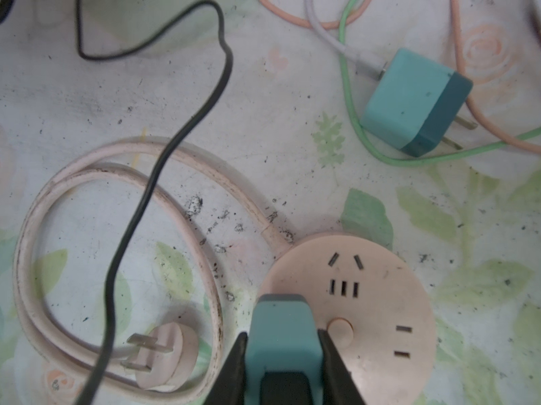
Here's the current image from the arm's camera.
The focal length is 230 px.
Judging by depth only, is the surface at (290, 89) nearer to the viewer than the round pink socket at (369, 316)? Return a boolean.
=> False
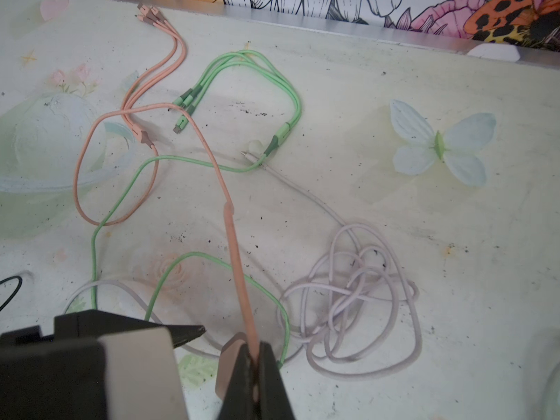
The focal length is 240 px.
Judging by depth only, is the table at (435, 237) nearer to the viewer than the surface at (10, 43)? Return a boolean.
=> True
